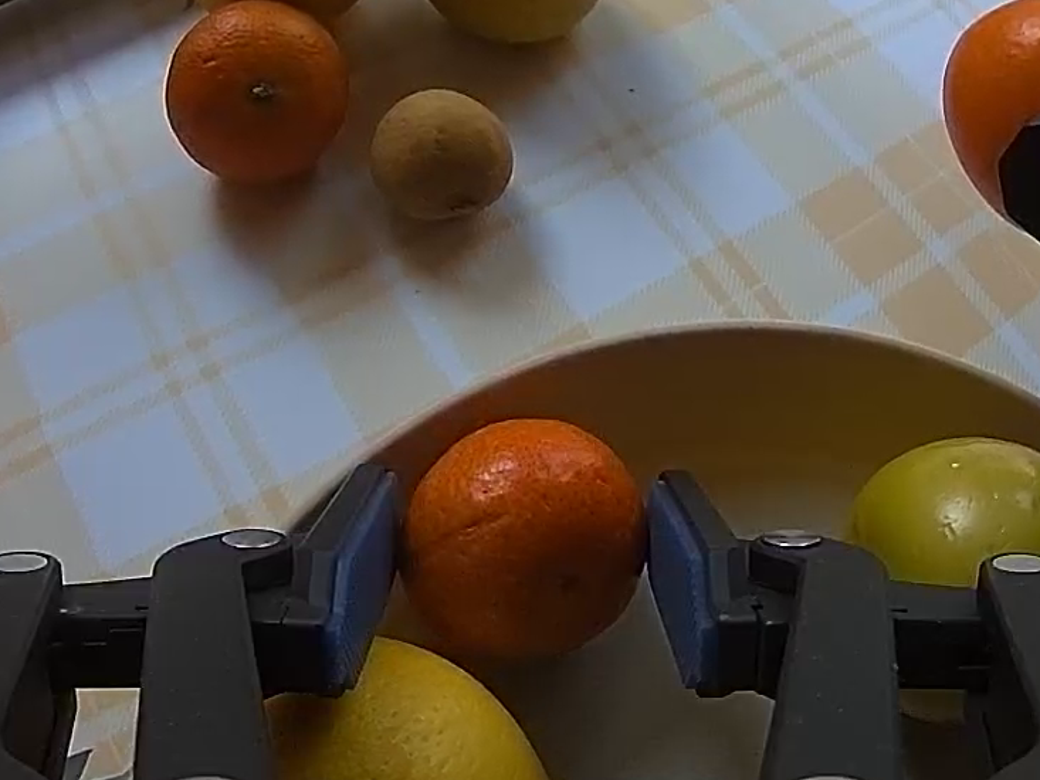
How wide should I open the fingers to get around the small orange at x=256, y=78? 0.037 m
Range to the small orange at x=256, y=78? 0.204 m
